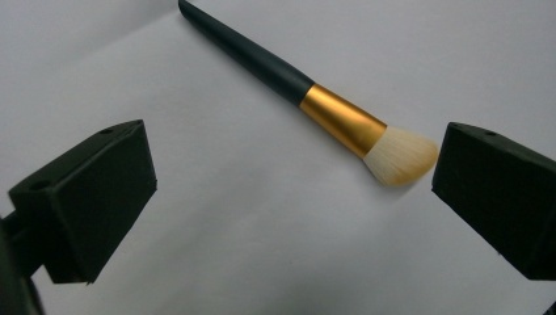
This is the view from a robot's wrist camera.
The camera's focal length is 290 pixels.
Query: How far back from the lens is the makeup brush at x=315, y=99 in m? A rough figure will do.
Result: About 0.16 meters.
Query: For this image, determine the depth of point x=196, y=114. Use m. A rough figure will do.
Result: 0.16 meters.
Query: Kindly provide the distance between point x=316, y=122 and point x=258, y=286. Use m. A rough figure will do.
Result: About 0.09 meters, straight-line.
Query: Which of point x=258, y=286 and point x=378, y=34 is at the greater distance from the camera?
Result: Point x=378, y=34, it's more distant.
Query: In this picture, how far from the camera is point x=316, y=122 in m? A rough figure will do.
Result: 0.17 meters.
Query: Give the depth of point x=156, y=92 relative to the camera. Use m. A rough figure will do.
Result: Roughly 0.17 meters.
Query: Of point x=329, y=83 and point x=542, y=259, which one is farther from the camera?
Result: Point x=329, y=83 is deeper.
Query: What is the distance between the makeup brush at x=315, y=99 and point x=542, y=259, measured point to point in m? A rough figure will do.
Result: About 0.12 meters.
